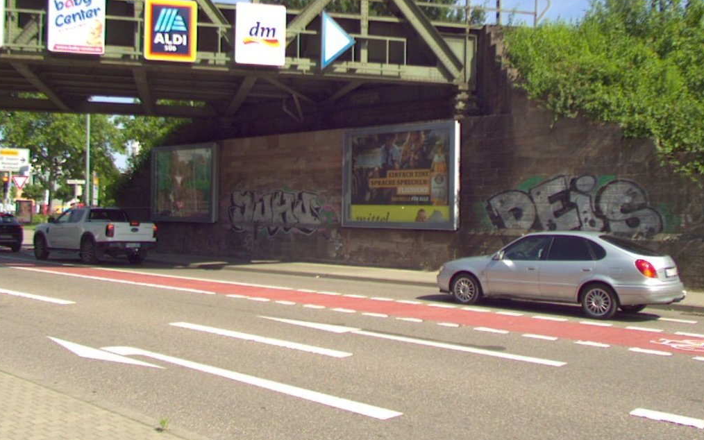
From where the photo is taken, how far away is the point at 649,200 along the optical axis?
602 inches

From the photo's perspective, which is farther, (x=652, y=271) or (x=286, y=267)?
(x=286, y=267)

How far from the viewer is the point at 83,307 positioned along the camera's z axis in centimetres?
1146

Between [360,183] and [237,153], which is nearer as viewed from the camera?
[360,183]

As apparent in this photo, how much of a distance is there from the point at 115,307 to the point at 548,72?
1144 centimetres

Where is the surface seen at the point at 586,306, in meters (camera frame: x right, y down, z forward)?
(3.79, 1.35, 11.37)

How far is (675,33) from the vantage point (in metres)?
18.8

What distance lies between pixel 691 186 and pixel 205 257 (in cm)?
1636

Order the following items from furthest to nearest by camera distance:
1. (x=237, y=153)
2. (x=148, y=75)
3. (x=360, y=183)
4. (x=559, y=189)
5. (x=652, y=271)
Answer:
(x=237, y=153) → (x=360, y=183) → (x=148, y=75) → (x=559, y=189) → (x=652, y=271)

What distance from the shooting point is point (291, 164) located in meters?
22.4

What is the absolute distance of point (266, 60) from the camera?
17194 mm

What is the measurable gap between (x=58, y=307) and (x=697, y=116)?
14.1 metres

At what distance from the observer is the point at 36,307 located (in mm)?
11562

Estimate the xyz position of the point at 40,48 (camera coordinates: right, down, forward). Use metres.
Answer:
(-7.42, -3.98, 16.18)

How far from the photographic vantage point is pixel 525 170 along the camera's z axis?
17.2 meters

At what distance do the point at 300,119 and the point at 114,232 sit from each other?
685 centimetres

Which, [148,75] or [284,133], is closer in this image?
[148,75]

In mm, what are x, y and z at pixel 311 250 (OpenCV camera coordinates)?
(-1293, 926, 21758)

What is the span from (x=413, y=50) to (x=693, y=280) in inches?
432

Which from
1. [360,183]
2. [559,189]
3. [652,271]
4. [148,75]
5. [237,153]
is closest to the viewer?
[652,271]

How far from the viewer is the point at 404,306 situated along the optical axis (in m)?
13.0

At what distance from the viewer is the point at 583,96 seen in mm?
16359

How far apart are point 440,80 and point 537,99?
298cm
